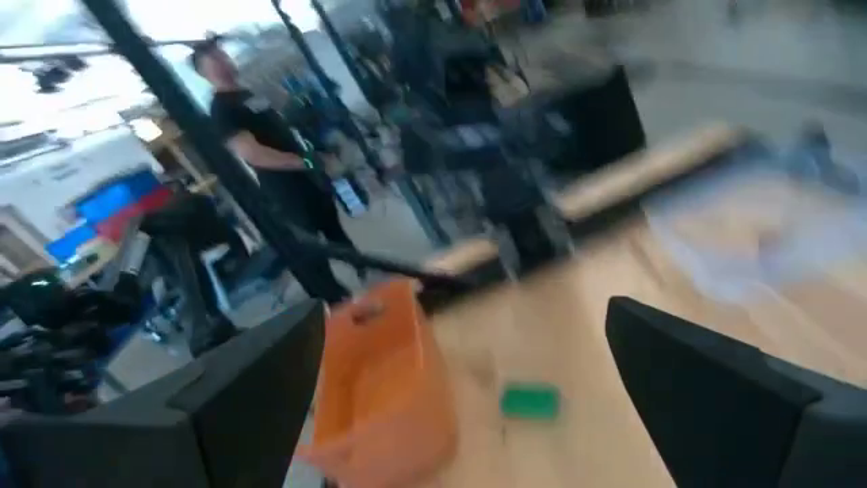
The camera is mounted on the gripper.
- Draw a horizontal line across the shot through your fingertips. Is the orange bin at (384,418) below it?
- Yes
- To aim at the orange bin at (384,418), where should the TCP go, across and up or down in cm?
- Left: 5.8 centimetres; down: 26.4 centimetres
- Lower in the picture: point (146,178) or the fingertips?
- The fingertips
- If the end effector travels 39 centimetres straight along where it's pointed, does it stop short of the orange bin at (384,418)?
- No
